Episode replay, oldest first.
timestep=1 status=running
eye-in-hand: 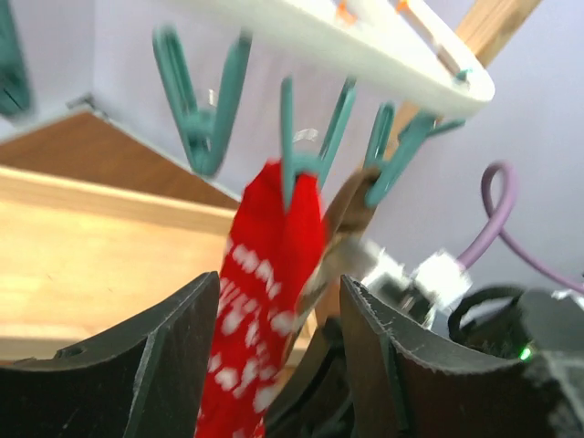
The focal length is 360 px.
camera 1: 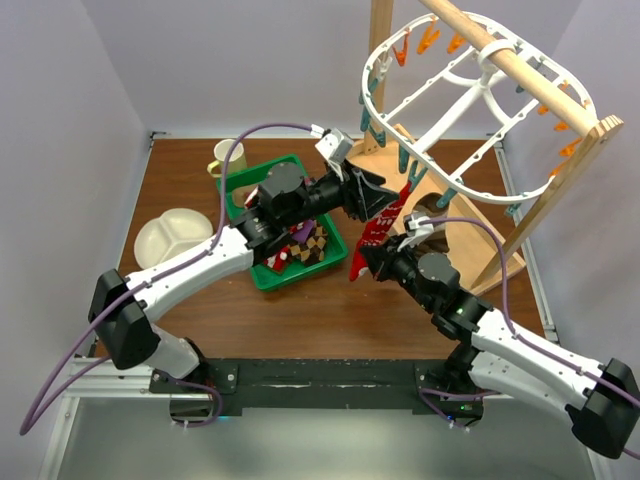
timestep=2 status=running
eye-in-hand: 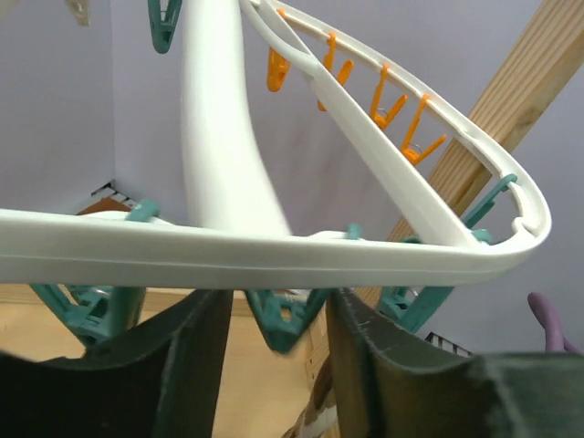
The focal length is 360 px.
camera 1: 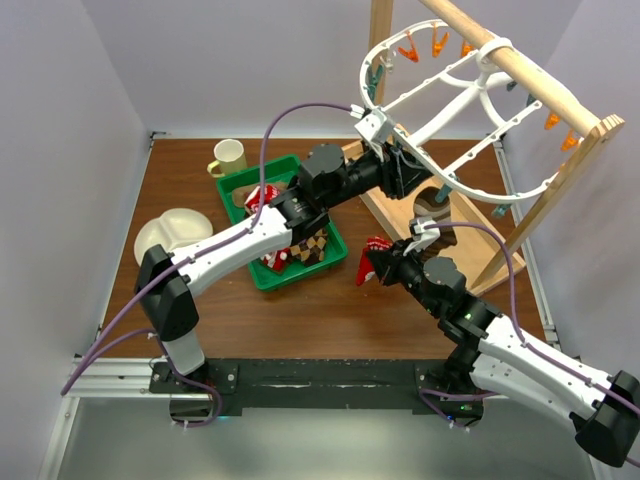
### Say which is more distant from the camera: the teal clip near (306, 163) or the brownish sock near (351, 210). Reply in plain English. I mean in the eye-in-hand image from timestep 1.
The brownish sock is farther.

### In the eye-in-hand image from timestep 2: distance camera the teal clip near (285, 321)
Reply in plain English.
116 millimetres, roughly.

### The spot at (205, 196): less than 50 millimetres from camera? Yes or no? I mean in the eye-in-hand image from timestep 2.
no

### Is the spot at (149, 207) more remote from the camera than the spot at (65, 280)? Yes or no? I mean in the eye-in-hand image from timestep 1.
yes

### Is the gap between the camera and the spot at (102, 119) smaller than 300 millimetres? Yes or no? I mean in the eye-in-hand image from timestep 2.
no

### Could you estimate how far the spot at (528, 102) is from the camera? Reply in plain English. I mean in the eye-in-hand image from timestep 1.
Estimated at 508 millimetres.

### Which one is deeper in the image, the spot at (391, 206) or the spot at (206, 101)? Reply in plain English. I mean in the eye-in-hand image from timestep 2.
I'd go with the spot at (391, 206).

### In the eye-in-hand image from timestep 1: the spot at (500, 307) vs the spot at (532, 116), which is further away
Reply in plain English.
The spot at (532, 116) sits farther back.

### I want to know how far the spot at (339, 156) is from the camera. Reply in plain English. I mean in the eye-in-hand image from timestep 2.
Depth: 573 millimetres.

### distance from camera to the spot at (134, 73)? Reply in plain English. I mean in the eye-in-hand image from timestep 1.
Depth: 691 millimetres.

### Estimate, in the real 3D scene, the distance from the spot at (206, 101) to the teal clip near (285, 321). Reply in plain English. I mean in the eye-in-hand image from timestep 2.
approx 82 millimetres

